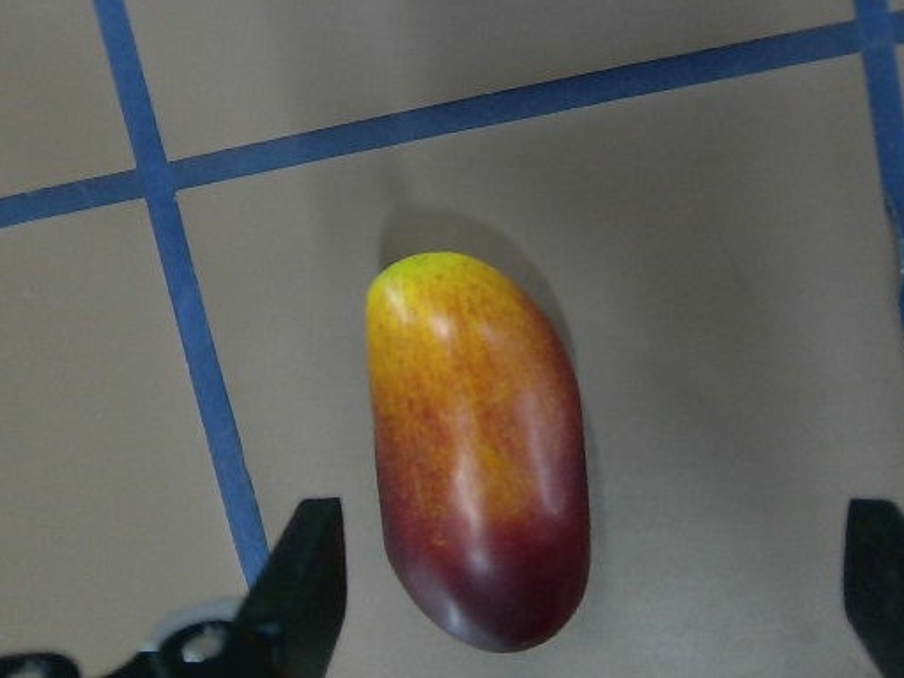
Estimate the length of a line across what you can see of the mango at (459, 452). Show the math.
True span ≈ 6.2 cm
Edges: (375, 459), (583, 442)
Span in pixels = sqrt((583 - 375)^2 + (459 - 442)^2) = 209 px
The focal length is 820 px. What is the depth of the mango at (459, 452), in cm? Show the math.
Distance = focal length * true span / span in pixels = 820 * 6.2 / 209 = 24.3 cm
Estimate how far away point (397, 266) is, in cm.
24.6
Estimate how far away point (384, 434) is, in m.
0.239
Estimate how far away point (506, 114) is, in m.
0.260
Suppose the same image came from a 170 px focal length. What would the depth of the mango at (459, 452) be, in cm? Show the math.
Distance = focal length * true span / span in pixels = 170 * 6.2 / 209 = 5.0 cm
